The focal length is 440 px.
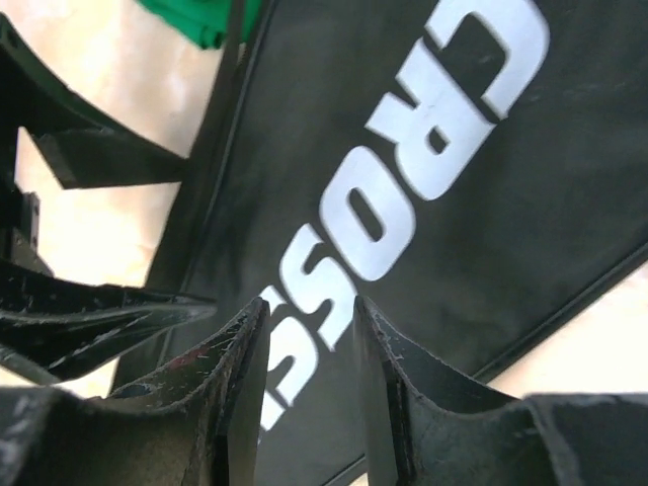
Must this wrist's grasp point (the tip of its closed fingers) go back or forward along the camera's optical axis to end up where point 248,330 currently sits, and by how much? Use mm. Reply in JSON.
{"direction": "back", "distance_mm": 39}

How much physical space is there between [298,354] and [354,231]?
7.5cm

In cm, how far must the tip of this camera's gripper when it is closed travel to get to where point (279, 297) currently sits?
8.7

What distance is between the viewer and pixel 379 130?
0.20 meters

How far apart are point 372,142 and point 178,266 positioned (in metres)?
0.14

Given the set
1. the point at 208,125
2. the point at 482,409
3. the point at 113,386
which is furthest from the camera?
the point at 113,386

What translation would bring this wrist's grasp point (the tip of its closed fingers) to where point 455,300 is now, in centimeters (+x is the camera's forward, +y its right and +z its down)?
(5.3, 6.5, 0.5)

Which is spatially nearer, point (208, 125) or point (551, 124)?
point (551, 124)

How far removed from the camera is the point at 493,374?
0.20 meters

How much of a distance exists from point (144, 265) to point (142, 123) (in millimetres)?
97

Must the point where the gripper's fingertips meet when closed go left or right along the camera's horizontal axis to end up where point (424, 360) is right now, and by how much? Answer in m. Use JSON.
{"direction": "right", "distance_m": 0.025}

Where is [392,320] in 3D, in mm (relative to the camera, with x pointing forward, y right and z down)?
(211, 33, 37)

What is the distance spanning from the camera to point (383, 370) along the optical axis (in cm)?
8.7

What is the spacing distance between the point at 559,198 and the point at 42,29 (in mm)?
371

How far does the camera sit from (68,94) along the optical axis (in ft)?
0.69

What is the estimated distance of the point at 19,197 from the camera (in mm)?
229

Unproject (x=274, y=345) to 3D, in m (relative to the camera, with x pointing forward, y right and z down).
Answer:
(0.238, -0.027, 0.056)

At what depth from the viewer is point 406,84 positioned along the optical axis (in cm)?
19.8

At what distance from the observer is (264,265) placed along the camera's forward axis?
23.5 cm

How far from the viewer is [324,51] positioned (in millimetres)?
215

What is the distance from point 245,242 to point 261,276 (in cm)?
2.1

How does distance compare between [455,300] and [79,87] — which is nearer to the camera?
[455,300]

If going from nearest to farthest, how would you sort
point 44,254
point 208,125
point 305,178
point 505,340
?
point 505,340 < point 305,178 < point 208,125 < point 44,254

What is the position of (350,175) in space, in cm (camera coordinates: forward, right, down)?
(21.1, 1.3, -3.2)

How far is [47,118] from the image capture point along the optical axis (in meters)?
0.21

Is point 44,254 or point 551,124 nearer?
point 551,124

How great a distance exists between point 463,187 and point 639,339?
0.325 feet
